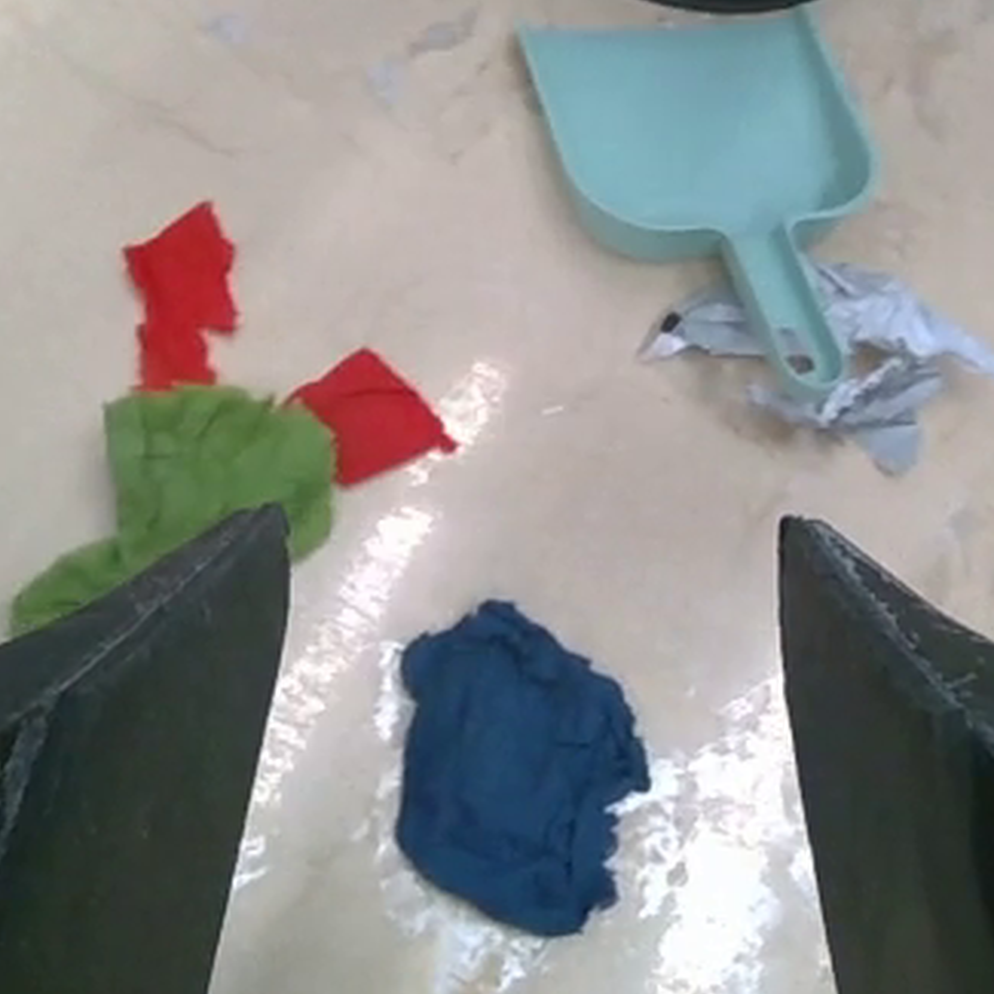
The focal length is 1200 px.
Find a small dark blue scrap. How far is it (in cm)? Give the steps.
Pixel: (524, 747)
Endpoints: (522, 927), (528, 619)
Apparent size = sqrt((528 - 522)^2 + (927 - 619)^2) = 308 px
Physical size: about 9.7 cm
Depth = focal length * physical size / apparent size = 1200 * 9.7 / 308 = 37.8 cm
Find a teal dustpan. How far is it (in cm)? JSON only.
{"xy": [708, 139], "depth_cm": 52.8}
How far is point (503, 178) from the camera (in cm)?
49.8
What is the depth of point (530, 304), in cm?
47.6
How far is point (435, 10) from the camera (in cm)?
52.7
